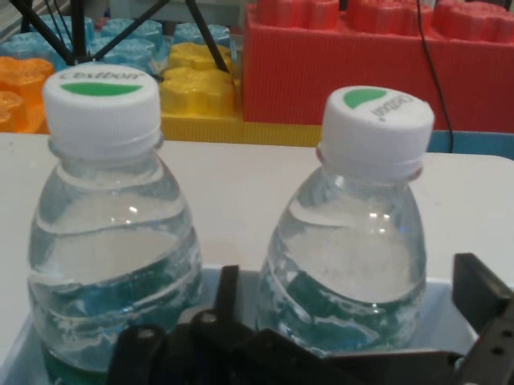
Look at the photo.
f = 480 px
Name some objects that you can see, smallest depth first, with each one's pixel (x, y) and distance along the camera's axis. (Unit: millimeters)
clear plastic water bottle: [114, 247]; 147 mm
light blue plastic bin: [441, 326]; 248 mm
red toy block: [291, 68]; 750 mm
orange toy block: [22, 82]; 752 mm
yellow toy block: [185, 91]; 773 mm
yellow toy block: [197, 129]; 790 mm
yellow toy block: [255, 133]; 804 mm
black tripod: [79, 54]; 834 mm
yellow toy block: [184, 54]; 914 mm

